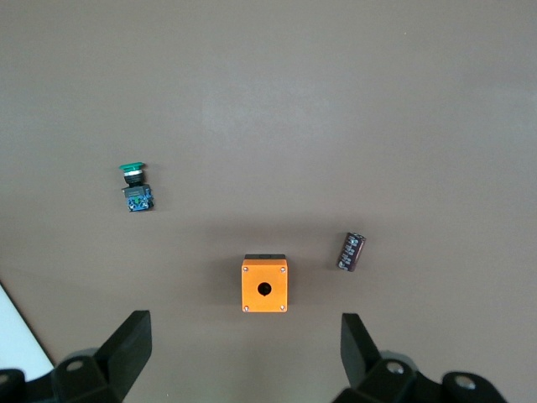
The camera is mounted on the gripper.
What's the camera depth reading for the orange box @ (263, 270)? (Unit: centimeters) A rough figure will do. 51 centimeters
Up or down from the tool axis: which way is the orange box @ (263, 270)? down
